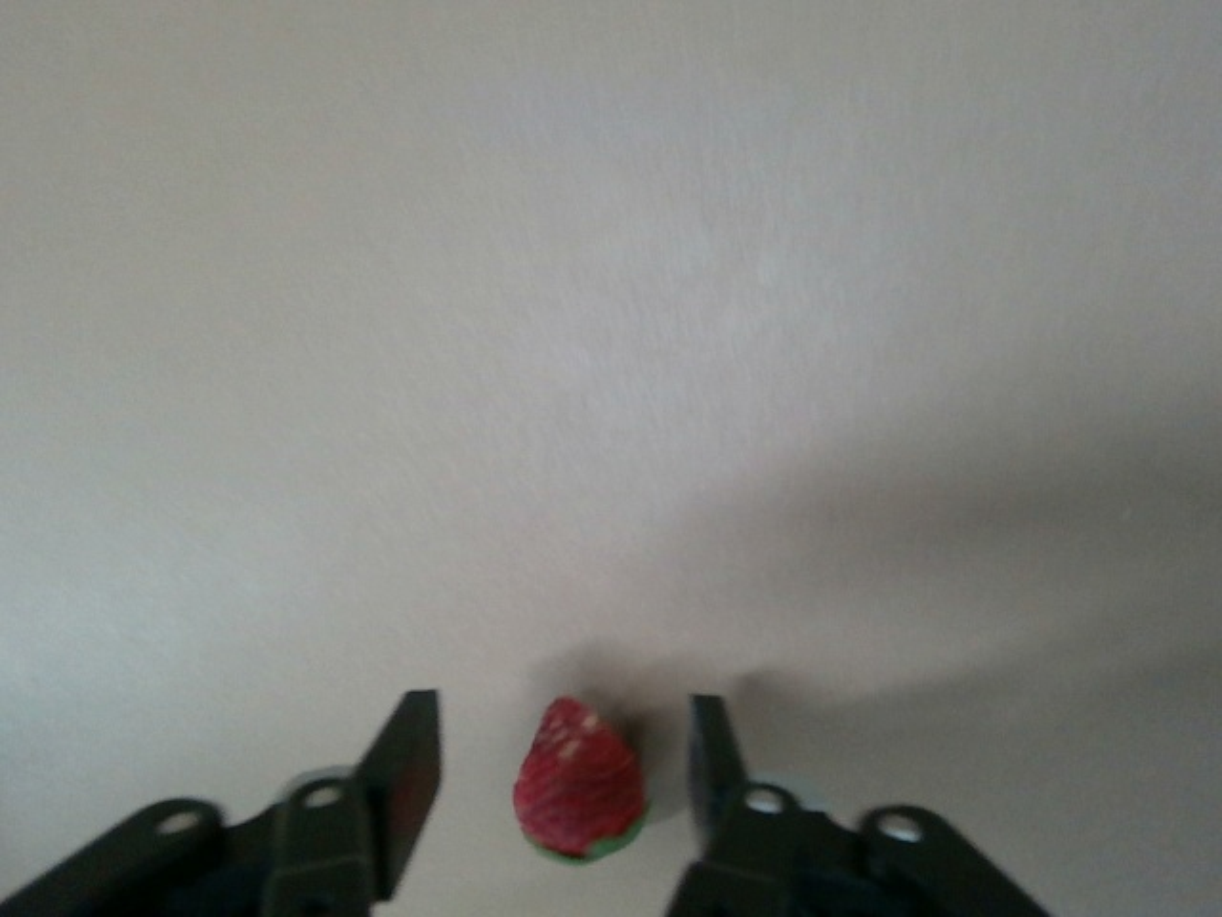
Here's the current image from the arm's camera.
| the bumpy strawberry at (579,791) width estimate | 31 mm. |
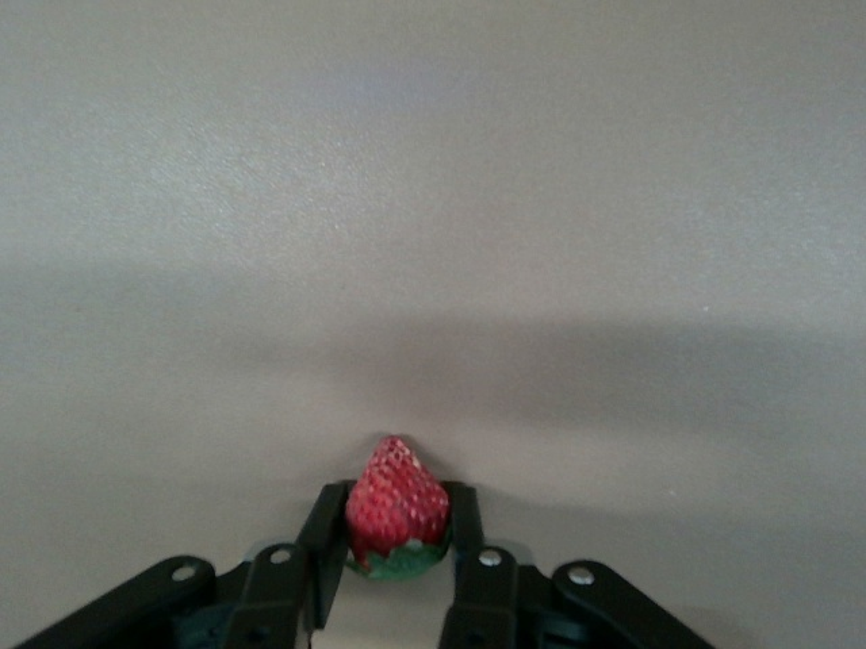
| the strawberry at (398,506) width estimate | 28 mm. |
